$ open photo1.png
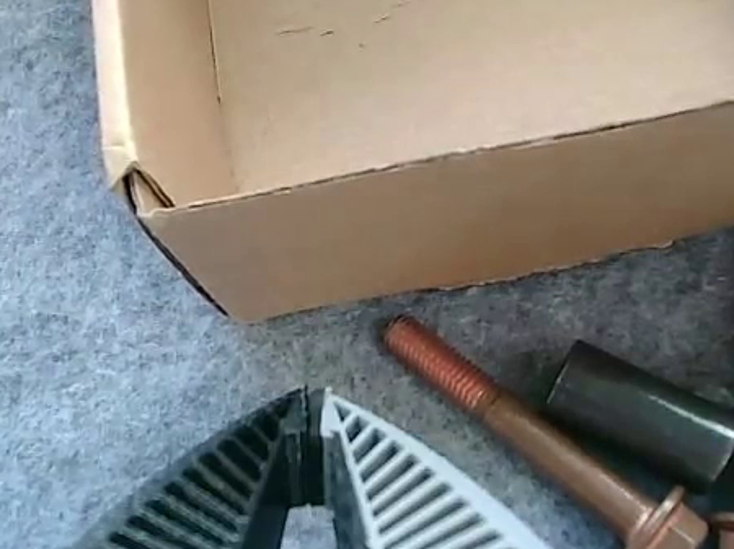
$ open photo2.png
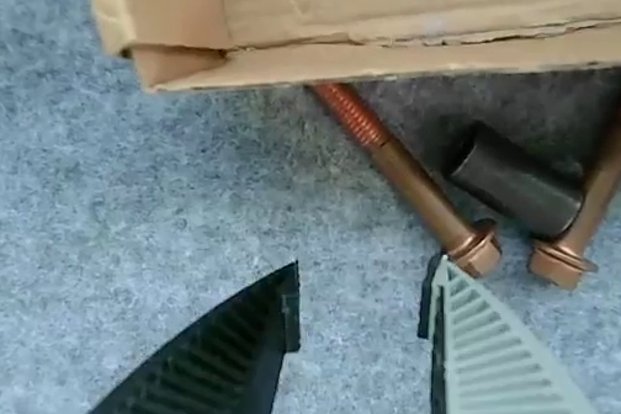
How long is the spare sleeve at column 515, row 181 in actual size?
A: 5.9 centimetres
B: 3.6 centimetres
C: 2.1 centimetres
B
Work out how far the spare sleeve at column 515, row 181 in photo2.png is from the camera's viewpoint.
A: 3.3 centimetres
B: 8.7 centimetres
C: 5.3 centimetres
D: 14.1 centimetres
D
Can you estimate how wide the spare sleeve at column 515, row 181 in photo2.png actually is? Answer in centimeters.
1.6 centimetres
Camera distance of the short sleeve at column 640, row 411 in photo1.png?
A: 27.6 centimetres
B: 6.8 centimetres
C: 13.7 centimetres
C
